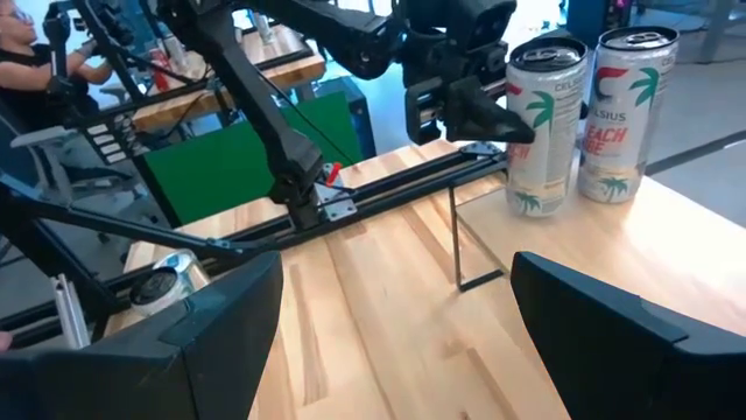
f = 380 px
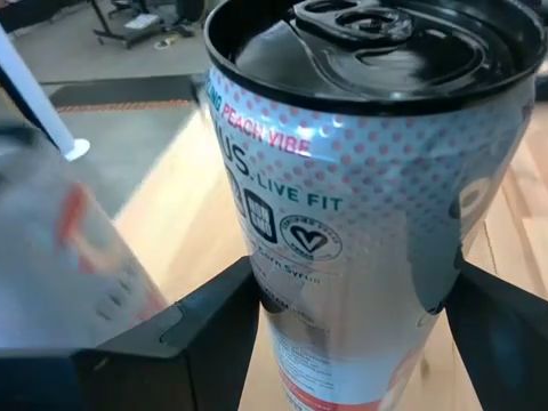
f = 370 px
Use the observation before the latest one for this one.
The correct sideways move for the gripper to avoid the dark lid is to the right.
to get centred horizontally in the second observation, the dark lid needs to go left.
